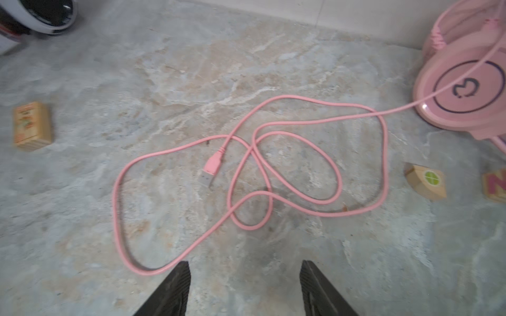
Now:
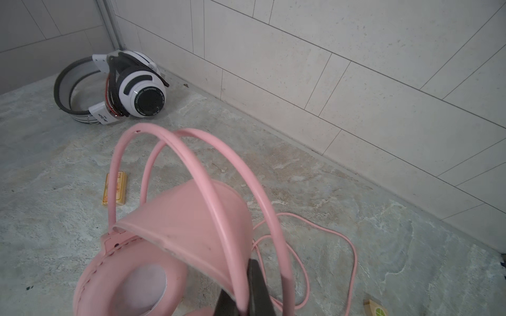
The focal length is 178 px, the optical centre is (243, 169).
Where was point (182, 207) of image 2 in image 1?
moved
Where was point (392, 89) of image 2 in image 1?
out of view
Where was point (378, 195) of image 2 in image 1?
[401, 49]
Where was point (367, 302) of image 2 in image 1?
[410, 170]
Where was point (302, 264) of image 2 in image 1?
[314, 150]
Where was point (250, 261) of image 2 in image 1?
on the gripper
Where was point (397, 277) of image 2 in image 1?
[443, 134]
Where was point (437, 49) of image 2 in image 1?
out of view
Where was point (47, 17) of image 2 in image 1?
out of view
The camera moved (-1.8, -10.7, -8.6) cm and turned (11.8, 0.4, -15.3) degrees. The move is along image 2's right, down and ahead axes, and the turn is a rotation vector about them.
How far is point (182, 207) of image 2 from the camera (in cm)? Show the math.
Same point in image 1: it moved, so can't triangulate
Depth by eye ≈ 9.9 cm
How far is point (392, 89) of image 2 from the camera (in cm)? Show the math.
Same point in image 1: out of view, so can't triangulate
Depth by eye ≈ 32.5 cm
